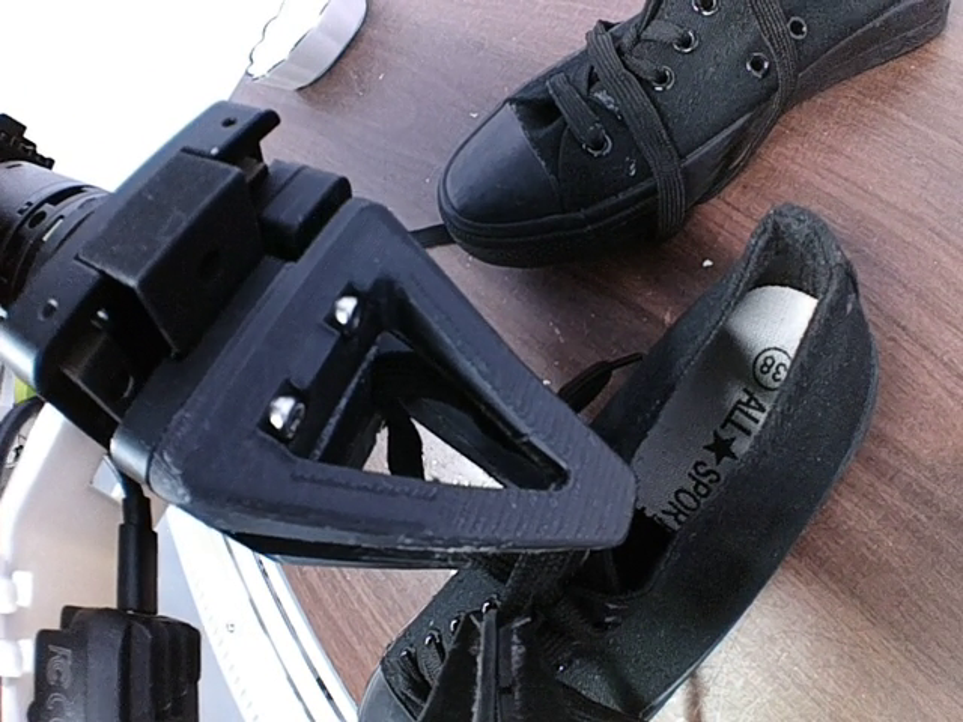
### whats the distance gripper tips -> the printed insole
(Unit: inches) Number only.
3.5

